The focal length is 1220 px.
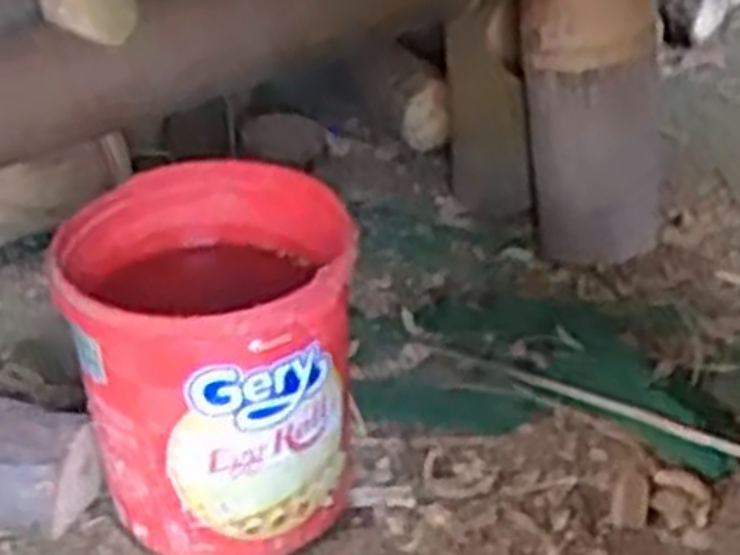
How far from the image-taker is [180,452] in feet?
1.84

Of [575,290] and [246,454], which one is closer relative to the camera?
[246,454]

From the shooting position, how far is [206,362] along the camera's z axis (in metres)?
0.53

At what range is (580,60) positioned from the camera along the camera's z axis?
30.89 inches

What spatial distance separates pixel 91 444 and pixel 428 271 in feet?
0.98

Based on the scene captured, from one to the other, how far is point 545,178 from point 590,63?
3.53 inches

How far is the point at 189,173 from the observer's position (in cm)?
62.6

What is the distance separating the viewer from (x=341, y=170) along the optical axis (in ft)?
3.08

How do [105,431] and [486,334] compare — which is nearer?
[105,431]

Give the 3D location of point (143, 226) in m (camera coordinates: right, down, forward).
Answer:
(-0.117, -0.026, 0.632)

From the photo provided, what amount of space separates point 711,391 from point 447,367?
15.0cm

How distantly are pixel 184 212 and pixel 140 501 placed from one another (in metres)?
0.15

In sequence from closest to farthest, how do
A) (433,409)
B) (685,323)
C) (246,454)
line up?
1. (246,454)
2. (433,409)
3. (685,323)

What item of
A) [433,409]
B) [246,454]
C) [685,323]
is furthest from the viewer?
[685,323]

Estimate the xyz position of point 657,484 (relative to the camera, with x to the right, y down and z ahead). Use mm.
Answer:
(153, 111, 659)

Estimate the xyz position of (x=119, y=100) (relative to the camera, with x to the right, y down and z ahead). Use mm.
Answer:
(-121, -85, 594)

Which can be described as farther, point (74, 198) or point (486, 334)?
point (74, 198)

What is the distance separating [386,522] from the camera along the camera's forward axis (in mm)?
640

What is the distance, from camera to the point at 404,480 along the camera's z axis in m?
0.66

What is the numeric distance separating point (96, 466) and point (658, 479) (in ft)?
0.99

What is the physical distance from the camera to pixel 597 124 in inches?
31.37

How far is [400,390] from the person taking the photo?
716 millimetres

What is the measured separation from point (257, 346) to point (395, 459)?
6.73 inches
